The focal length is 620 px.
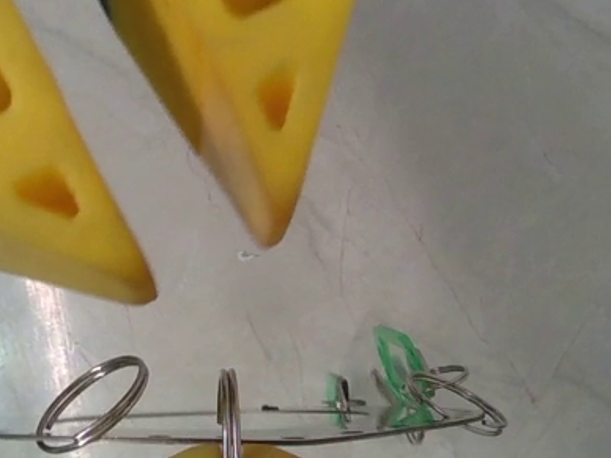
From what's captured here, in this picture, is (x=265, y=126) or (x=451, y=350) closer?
(x=265, y=126)

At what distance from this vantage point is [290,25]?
7.0 centimetres

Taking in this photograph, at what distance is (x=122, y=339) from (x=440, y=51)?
23.8 cm

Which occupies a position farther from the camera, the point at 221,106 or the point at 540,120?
the point at 540,120

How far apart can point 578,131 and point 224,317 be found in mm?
213

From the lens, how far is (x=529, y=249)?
1.100 ft

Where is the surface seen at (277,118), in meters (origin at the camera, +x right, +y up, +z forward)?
(-0.003, 0.013, 0.073)

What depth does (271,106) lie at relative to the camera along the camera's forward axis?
7.2cm

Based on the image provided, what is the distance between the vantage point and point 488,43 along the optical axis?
36.4 cm

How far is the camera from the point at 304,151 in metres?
0.073

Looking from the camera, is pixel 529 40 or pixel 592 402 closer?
pixel 592 402

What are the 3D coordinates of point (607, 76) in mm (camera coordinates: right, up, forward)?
(161, 82, 359)

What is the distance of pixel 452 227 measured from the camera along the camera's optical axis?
33.8 centimetres

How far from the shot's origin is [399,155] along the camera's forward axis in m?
0.347

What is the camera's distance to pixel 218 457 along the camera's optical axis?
8.4cm

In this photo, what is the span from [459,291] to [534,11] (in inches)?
6.55

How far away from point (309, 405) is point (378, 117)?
0.161m
